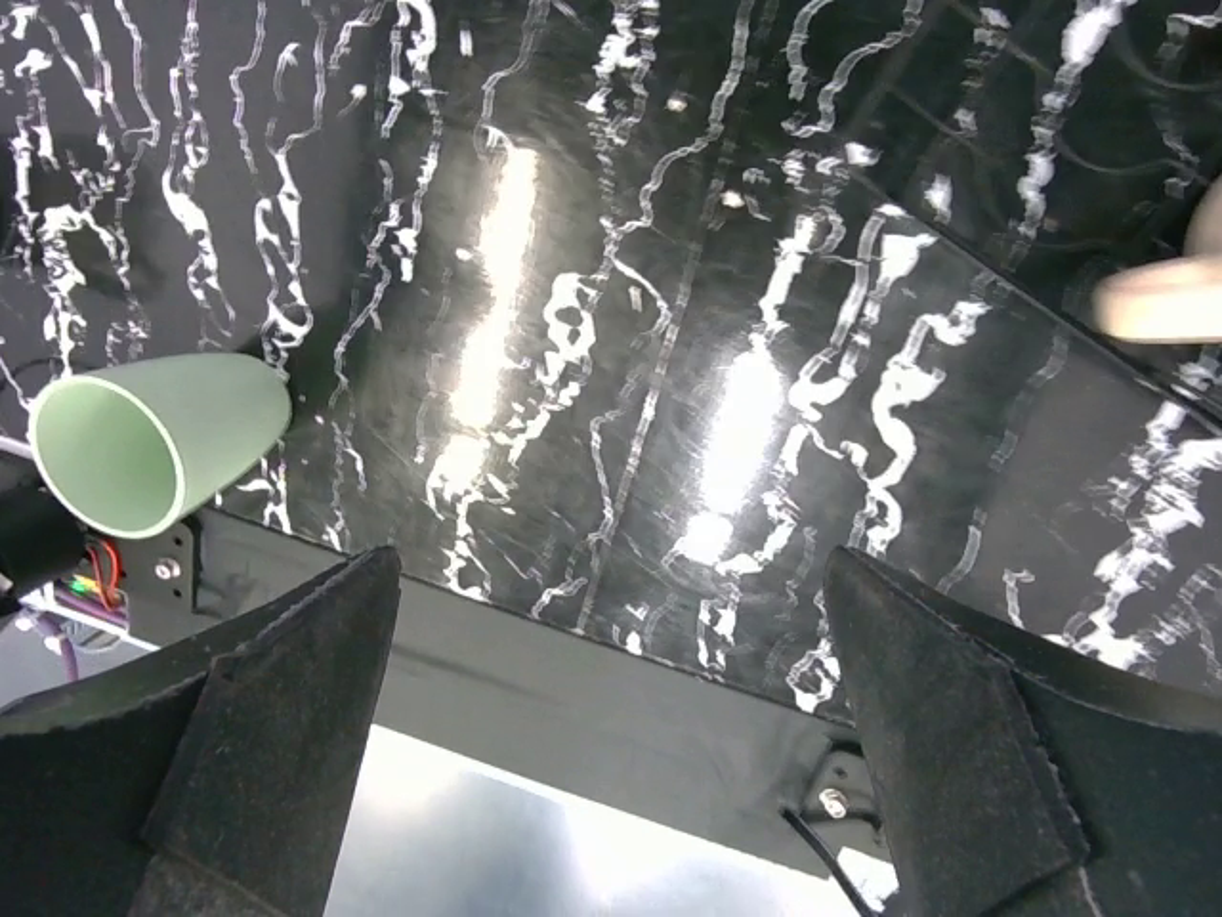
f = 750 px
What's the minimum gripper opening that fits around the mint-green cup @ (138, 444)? 7.5 centimeters.
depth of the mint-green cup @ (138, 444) 38.1 centimeters.
